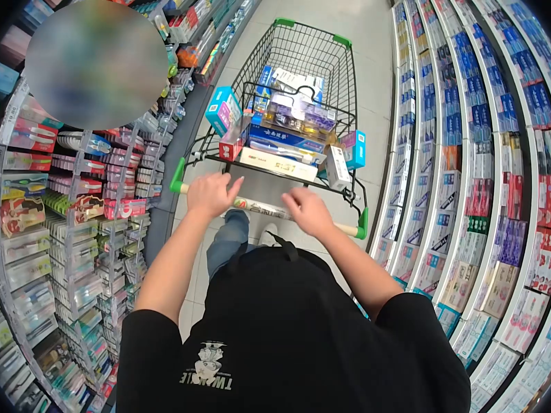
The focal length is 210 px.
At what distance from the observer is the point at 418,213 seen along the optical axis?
3.663 ft

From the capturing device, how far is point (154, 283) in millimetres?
290

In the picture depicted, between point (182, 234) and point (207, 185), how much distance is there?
118mm

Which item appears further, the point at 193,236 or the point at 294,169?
the point at 294,169

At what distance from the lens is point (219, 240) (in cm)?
80.1

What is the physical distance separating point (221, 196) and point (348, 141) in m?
0.426

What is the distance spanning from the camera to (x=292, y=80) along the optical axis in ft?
2.979

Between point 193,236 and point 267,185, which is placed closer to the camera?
point 193,236

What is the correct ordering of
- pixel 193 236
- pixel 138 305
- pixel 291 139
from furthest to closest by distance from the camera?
pixel 291 139, pixel 193 236, pixel 138 305

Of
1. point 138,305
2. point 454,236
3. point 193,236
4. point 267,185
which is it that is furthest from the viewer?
point 267,185

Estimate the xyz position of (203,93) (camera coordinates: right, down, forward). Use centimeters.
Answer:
(-49.9, -78.4, 125.0)

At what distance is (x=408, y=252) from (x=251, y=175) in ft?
3.643

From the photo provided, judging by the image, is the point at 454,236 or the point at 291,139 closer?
the point at 291,139

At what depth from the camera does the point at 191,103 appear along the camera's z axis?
4.003 feet

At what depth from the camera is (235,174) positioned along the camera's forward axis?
1285mm

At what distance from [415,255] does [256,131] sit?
3.718 feet

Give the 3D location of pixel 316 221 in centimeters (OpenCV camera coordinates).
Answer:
(9.0, 3.3, 45.5)

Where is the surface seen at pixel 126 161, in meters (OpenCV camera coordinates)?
(-0.593, -0.184, 0.679)

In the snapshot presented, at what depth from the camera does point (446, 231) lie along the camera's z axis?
2.848ft

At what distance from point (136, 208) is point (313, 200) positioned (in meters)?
0.857

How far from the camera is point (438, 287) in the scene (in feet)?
2.571

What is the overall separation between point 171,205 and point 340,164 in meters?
1.092

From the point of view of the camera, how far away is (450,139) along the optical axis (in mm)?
895
